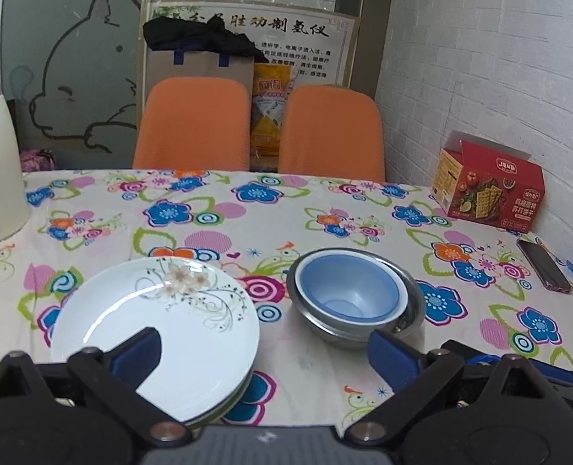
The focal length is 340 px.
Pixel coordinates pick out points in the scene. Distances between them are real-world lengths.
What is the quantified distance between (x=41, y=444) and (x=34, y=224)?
519 millimetres

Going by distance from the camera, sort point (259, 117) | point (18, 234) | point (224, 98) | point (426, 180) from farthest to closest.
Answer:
1. point (259, 117)
2. point (426, 180)
3. point (224, 98)
4. point (18, 234)

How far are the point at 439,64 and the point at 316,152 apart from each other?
0.546 meters

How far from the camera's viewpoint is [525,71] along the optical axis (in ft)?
2.046

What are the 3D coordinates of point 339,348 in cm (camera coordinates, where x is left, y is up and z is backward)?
(-5.2, -11.3, -31.9)

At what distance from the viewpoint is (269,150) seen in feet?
4.668

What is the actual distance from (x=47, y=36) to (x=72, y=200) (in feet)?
4.398

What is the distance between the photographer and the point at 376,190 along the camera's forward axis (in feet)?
2.293

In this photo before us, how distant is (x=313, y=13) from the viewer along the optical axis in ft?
4.195

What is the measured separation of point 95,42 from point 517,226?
5.691ft

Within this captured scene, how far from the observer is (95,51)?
4.070 ft

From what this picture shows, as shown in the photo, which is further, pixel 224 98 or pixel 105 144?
pixel 105 144

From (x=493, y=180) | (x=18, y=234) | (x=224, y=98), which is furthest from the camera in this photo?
(x=224, y=98)

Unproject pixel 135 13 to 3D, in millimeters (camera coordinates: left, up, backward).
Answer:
(658, 997, -1184)

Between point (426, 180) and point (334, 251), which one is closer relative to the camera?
point (334, 251)

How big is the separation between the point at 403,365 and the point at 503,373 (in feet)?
0.137

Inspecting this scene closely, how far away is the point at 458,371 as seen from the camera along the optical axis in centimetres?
8.1

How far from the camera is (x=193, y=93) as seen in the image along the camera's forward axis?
3.244 ft

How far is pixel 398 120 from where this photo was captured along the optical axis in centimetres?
131.2

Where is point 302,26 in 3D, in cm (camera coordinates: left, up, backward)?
(-8.0, 91.3, -130.9)

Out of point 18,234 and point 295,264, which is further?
point 18,234

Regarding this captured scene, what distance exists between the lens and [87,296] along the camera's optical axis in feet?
0.903

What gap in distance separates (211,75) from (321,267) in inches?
43.77
